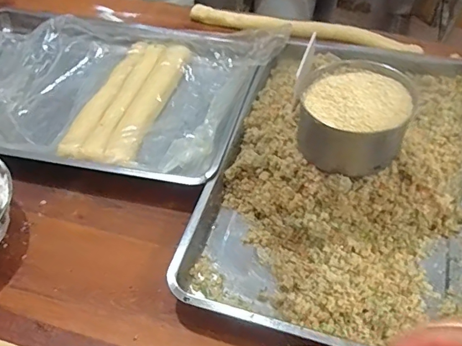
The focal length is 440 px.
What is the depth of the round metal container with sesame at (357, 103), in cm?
57.2
